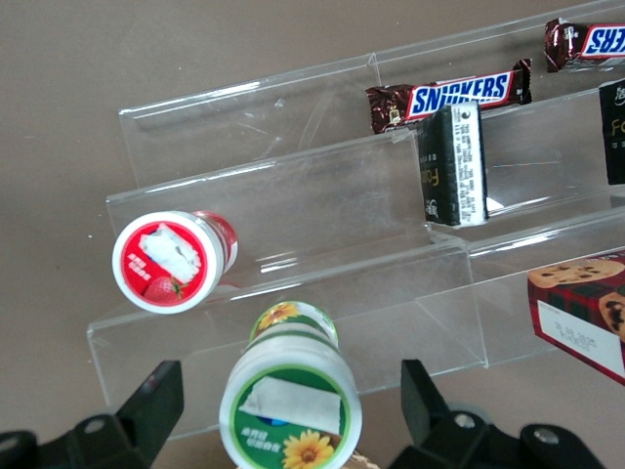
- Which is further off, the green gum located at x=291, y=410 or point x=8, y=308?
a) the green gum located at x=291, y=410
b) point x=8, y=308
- b)
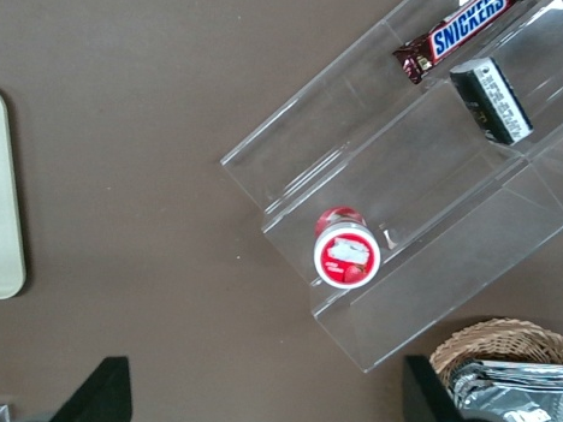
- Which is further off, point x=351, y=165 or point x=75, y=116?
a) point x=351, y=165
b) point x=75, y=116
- b)
